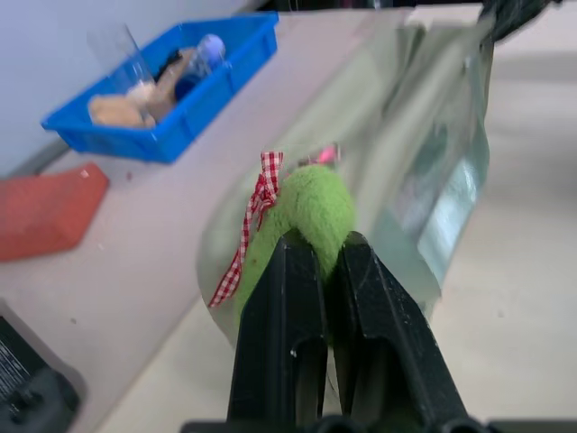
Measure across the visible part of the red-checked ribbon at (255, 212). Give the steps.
Real size ≈ 5.7 cm
Edges: (224, 302), (277, 151)
Size in pixels = sqrt((277 - 224)^2 + (302 - 151)^2) = 160 px
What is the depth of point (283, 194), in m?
0.103
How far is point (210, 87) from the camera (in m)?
0.486
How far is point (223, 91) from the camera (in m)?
0.513
